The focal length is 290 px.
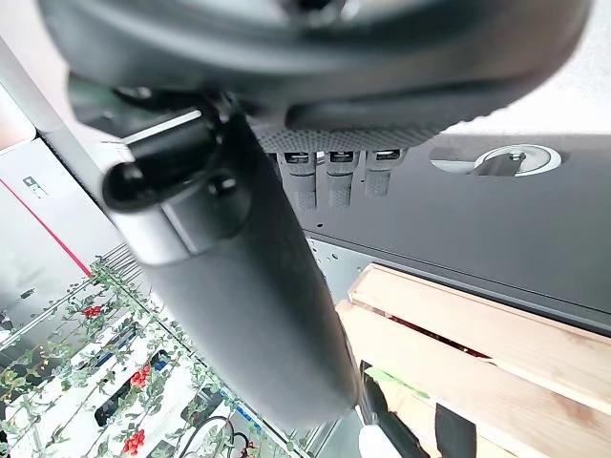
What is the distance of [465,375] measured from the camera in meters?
0.302

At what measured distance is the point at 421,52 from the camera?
50 millimetres

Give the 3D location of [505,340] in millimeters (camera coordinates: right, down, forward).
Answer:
(219, 112, 312)

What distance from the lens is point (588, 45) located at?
1.407ft

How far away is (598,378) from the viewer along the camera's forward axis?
0.850ft

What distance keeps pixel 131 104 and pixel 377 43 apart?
0.045 m

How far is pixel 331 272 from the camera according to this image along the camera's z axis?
0.561 metres

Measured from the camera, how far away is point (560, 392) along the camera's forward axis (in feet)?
0.863

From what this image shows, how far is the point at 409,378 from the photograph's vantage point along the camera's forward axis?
0.321m

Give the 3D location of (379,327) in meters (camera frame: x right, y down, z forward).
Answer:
(0.099, 0.119, 0.377)

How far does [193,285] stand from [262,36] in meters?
0.049

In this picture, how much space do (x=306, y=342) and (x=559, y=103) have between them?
66.2 cm

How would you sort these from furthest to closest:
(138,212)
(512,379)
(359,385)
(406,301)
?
(406,301)
(512,379)
(359,385)
(138,212)

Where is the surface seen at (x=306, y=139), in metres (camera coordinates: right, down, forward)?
(0.001, -0.029, 0.085)

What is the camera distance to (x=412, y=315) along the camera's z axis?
373mm

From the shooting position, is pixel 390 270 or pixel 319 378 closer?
pixel 319 378

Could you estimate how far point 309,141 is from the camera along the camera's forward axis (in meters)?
0.086

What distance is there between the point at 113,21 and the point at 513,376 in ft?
1.250

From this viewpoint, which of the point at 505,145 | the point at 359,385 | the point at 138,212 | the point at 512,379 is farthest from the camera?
the point at 505,145

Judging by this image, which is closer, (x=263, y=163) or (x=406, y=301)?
(x=263, y=163)

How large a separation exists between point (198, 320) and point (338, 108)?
2.33 inches

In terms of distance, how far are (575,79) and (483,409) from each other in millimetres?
538

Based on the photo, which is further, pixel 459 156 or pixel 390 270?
pixel 459 156
